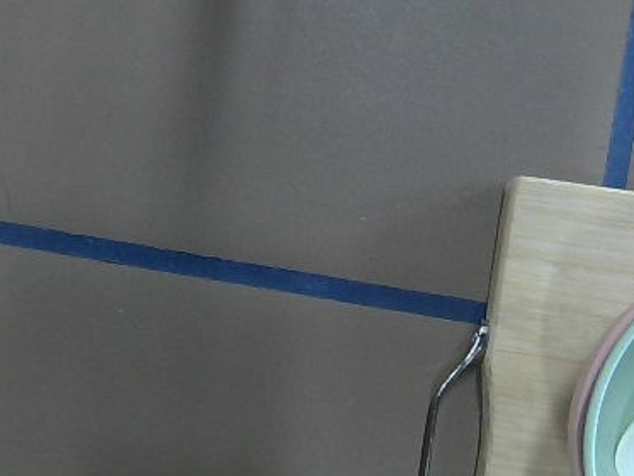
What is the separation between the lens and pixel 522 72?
347 mm

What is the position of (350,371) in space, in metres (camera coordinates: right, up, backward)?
(0.015, -0.058, -0.339)

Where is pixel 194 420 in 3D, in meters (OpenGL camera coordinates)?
(-0.053, -0.080, -0.339)

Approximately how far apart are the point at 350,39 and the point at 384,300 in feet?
0.378

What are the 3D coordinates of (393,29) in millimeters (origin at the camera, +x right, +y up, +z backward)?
(34, 91, -349)

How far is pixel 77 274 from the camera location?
0.345 metres

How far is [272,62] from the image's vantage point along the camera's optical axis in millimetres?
349

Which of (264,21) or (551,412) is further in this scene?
(264,21)

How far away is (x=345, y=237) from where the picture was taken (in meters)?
0.343

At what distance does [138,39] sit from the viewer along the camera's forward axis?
1.152 feet

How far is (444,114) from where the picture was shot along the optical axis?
1.136 feet

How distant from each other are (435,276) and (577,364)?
0.226 ft

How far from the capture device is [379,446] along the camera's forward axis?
1.105ft

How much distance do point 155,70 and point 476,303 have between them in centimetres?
17.4

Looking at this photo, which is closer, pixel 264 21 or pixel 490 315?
pixel 490 315

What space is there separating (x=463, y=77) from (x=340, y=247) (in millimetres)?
92

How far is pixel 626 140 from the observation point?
34.4 centimetres

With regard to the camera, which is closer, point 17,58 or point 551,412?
point 551,412

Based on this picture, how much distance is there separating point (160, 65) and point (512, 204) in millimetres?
164

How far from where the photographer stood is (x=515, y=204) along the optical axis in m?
0.329

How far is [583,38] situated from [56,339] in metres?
0.265
